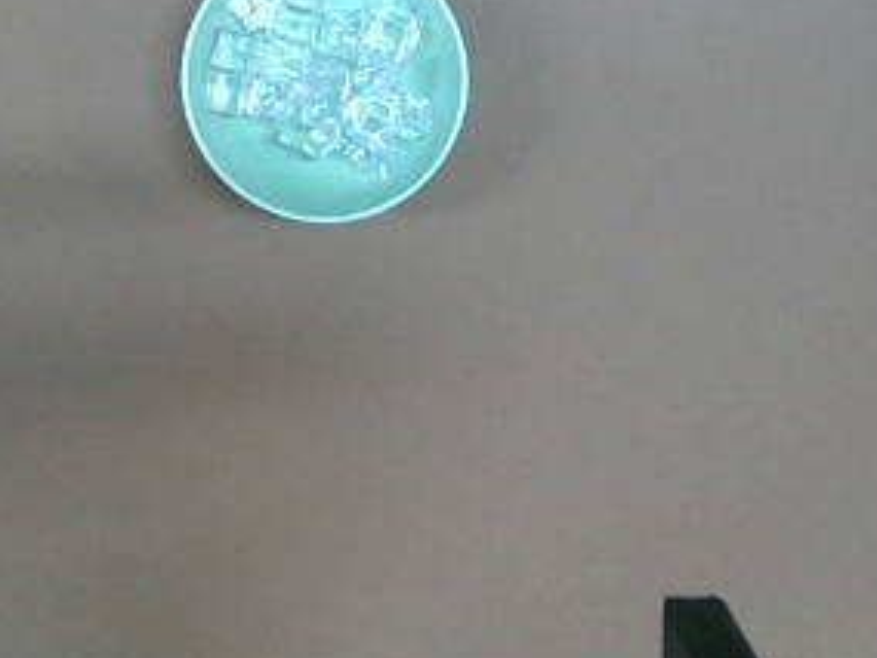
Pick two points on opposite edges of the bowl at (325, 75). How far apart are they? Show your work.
Real size ≈ 13.7 cm
Edges: (180, 78), (467, 78)
Size in the image = 467 - 180 = 287 px
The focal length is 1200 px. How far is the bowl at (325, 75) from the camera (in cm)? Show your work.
Distance = focal length * real size / size in the image = 1200 * 13.7 / 287 = 57.3 cm
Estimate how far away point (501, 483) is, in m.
0.651
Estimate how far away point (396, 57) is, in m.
0.591
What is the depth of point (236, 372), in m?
0.639
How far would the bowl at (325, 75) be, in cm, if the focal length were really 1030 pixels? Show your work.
Distance = focal length * real size / size in the image = 1030 * 13.7 / 287 = 49.2 cm
